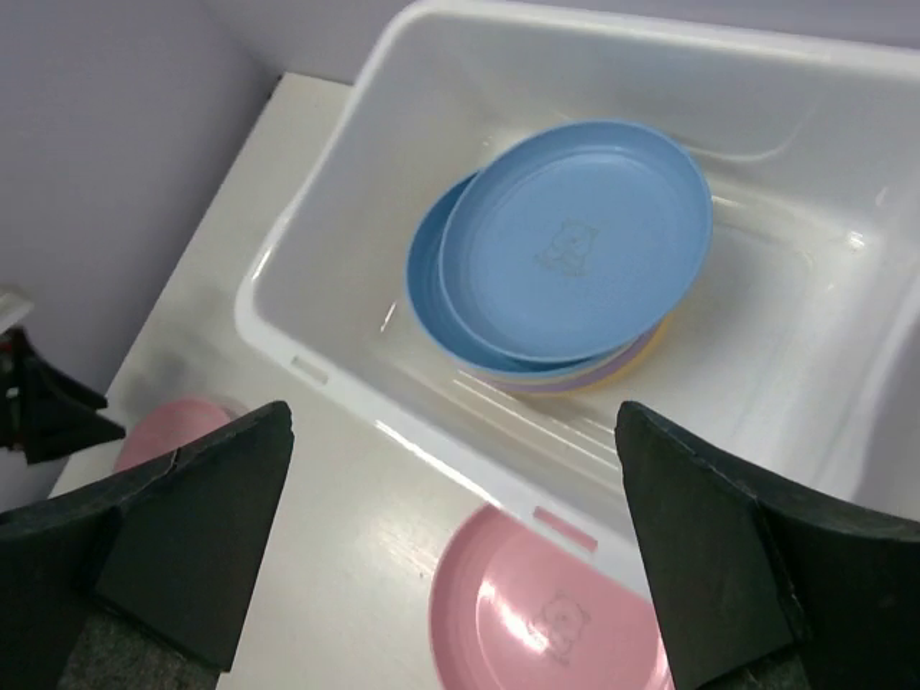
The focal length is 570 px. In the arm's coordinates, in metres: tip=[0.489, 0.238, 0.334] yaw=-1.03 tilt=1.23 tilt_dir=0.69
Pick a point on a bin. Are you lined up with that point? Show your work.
Bin: pixel (331, 367)
Spot straight below the gripper: (638, 491)
Error right in the image ≈ -0.178 m
Error up in the image ≈ 0.079 m
Image right, in the arm's axes = (cos(yaw), sin(yaw)) = (cos(-1.03), sin(-1.03)) = (0.515, -0.857)
Image up, in the arm's axes = (-sin(yaw), cos(yaw)) = (0.857, 0.515)
Move = error right · image right + error up · image up = -0.178 · (0.515, -0.857) + 0.079 · (0.857, 0.515) = (-0.024, 0.193) m
New position = tip + move = (0.489, 0.238) + (-0.024, 0.193) = (0.465, 0.431) m
Length of the move = √((-0.024)² + 0.193²) = 0.194 m
Lined up (within 0.02 m)? 0.194 ≥ 0.02, so no
